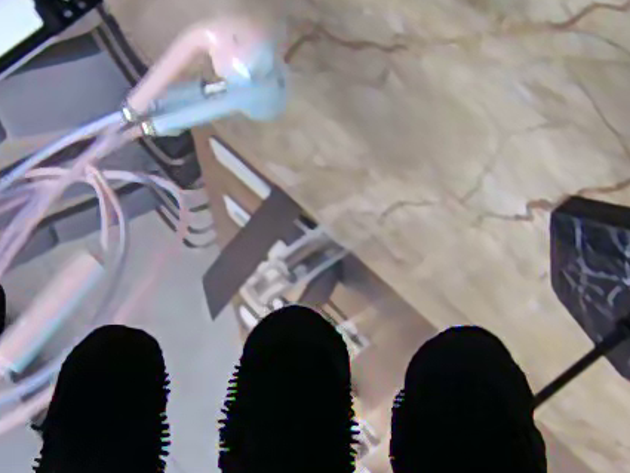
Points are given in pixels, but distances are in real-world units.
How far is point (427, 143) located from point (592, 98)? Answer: About 135 millimetres
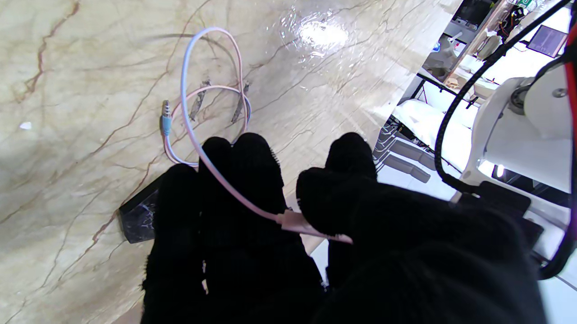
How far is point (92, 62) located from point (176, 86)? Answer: About 59 millimetres
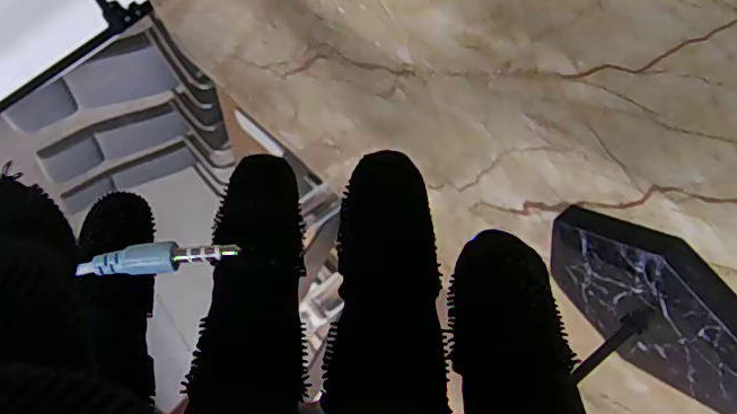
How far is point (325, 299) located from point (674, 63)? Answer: About 463 millimetres
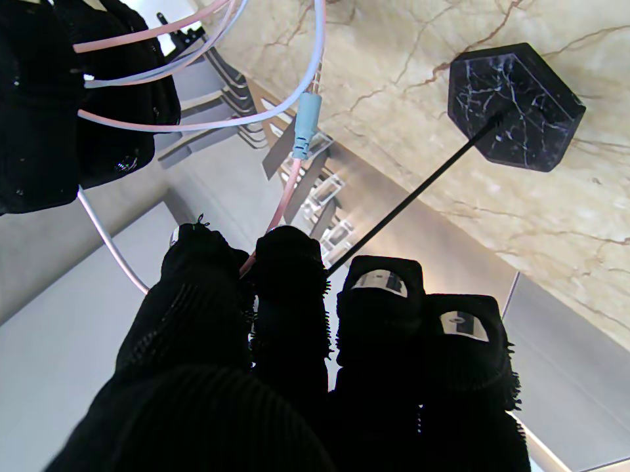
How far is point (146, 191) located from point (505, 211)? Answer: About 691 millimetres
